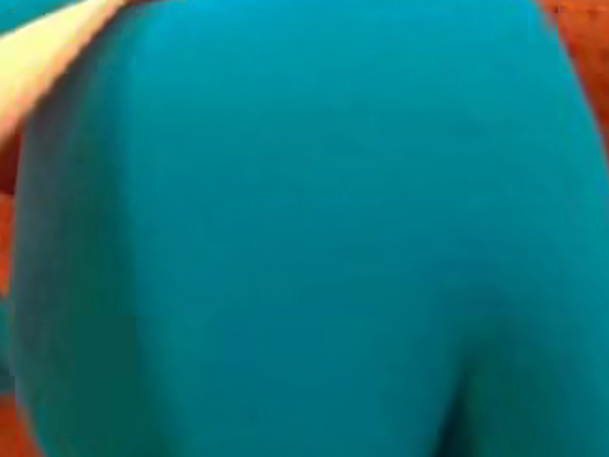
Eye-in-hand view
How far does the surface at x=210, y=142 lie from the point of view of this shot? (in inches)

2.4 in

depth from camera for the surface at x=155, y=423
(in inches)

2.5 in

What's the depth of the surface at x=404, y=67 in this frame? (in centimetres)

6.4 cm

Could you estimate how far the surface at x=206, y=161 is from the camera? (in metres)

0.060 m

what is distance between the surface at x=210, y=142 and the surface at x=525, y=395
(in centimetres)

3.3 cm

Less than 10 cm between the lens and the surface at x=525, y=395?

yes

